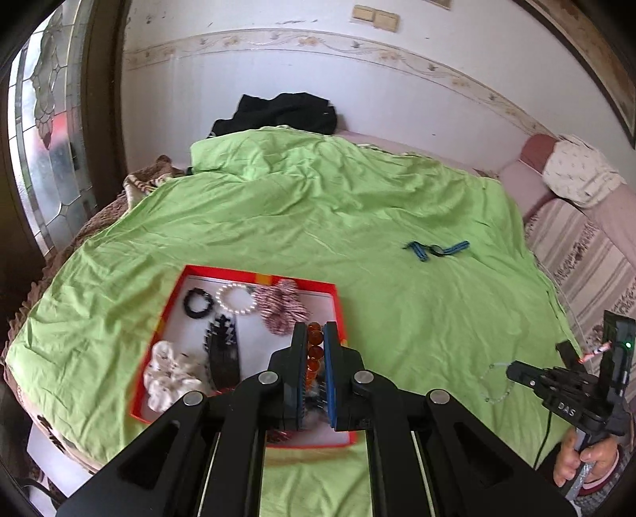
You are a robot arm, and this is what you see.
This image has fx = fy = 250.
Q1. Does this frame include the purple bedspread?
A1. no

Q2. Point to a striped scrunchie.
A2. (283, 308)

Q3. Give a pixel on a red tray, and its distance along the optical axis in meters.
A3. (336, 306), 0.398 meters

